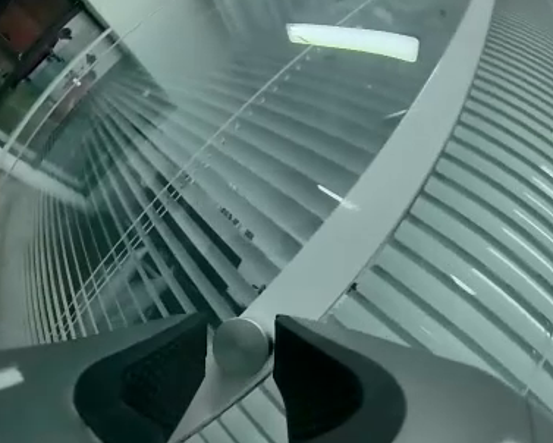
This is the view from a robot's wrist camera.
Need depth of the round metal knob at column 241, row 345 from the camera.
101 mm
I'd like the distance from the camera to the surface at column 261, row 44.
282 mm
Which one is closer up, the surface at column 255, row 66 or the surface at column 412, row 288?
The surface at column 412, row 288
which is nearer, the surface at column 421, row 169 or the surface at column 341, row 104
The surface at column 421, row 169
how far away is the surface at column 341, row 156 from the camera in this shot
174 mm
